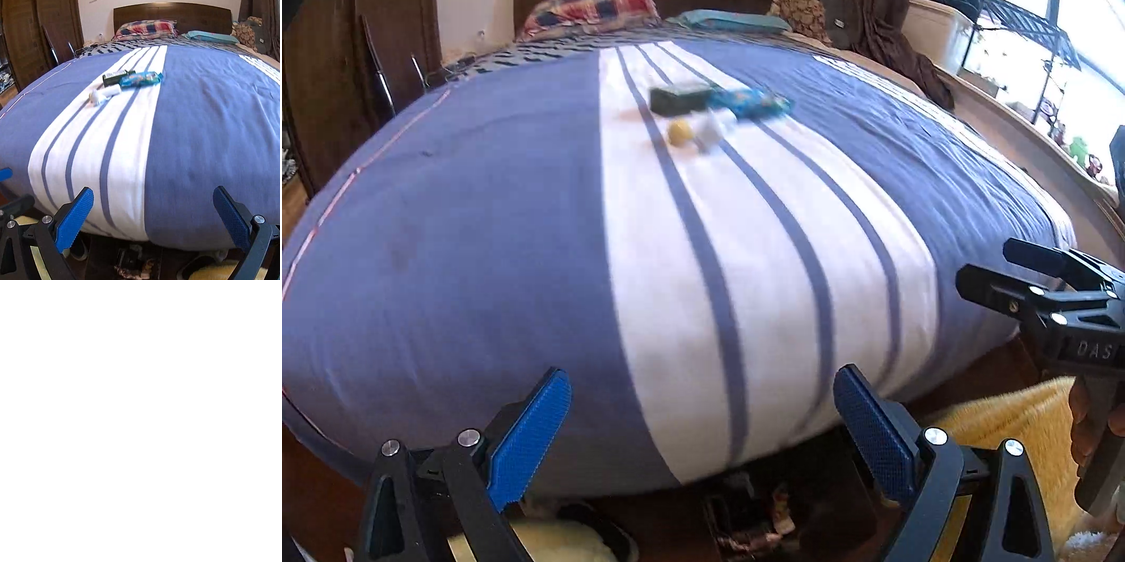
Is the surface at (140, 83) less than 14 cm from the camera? no
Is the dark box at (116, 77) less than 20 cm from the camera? no
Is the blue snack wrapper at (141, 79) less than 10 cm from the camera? no
